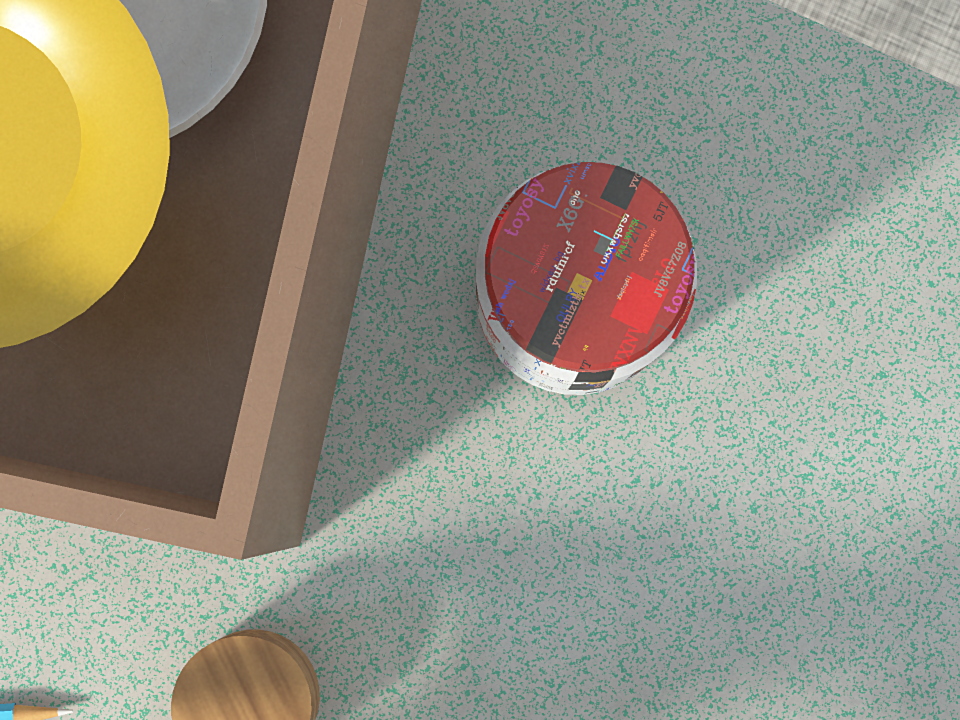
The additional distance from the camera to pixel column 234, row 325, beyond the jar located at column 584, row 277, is 90 millimetres.
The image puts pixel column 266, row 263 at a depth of 688 millimetres.
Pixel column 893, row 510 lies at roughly 682 millimetres from the camera.
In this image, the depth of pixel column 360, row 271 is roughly 687 millimetres.
